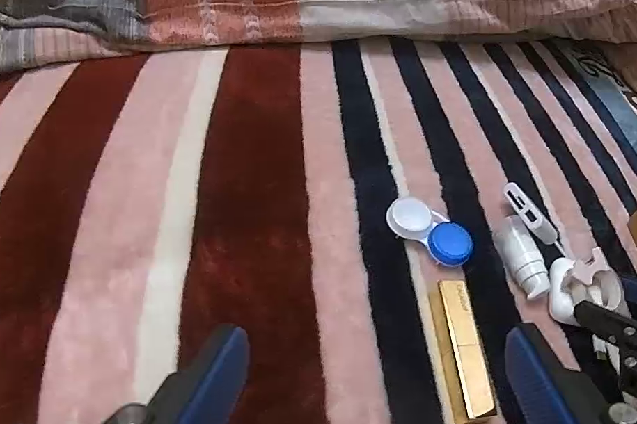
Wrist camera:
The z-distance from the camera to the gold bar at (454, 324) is 24.2 centimetres.
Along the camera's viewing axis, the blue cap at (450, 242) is 27.9 centimetres out.
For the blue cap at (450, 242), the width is 3.0 centimetres.
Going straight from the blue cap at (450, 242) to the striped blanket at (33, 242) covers 27.4 centimetres.
